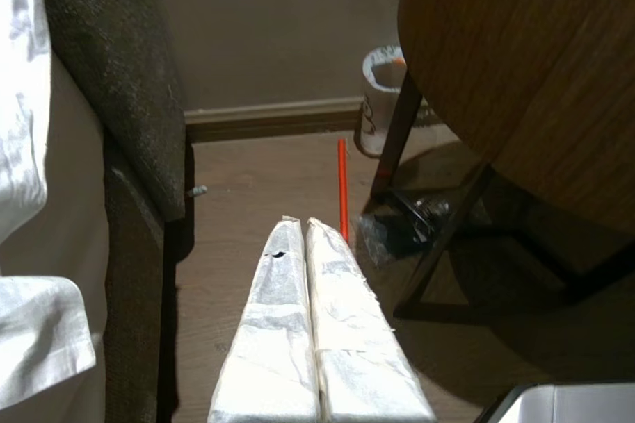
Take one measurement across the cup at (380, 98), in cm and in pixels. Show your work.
Actual size ≈ 21.5 cm
Endpoints: (374, 158), (386, 46)
Size in the image = √((386 - 374)² + (158 - 46)²) = 113 px
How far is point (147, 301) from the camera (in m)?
0.58
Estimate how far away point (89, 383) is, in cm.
36.5
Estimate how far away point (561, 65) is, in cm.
24.4
